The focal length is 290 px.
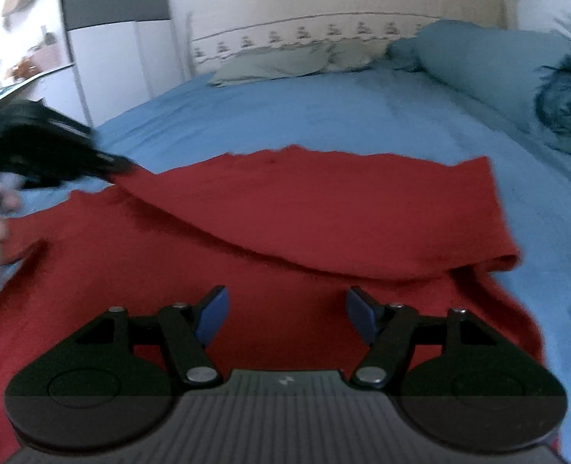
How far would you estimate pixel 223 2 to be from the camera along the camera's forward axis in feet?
3.72

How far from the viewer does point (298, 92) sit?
708mm

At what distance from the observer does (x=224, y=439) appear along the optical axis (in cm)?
4.0

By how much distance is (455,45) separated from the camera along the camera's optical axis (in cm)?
48.4

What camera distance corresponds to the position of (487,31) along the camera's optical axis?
1.199 feet

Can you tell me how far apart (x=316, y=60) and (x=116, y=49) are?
0.98 meters

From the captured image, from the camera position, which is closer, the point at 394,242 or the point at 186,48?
the point at 394,242

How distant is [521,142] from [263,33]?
133.3 cm

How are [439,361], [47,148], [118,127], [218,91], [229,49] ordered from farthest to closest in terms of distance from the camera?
[229,49]
[218,91]
[118,127]
[47,148]
[439,361]

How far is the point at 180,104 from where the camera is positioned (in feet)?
2.81

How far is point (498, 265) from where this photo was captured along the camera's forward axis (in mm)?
136

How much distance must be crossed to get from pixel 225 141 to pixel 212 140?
32 mm

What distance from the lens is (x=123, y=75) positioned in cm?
110.6

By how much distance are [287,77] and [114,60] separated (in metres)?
0.87

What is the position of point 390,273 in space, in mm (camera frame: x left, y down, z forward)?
(-57, 22, 149)

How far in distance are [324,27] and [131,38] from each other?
1003 millimetres

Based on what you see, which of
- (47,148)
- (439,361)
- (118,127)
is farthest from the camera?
(118,127)

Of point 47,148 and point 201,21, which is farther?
point 201,21

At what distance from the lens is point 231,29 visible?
1.20 metres

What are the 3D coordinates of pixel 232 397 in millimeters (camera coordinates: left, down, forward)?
(11, 35, 52)

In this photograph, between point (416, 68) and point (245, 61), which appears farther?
point (245, 61)

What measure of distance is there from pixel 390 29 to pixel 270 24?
59.6 centimetres

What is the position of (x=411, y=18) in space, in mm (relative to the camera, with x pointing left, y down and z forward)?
(-628, -1064, 1033)
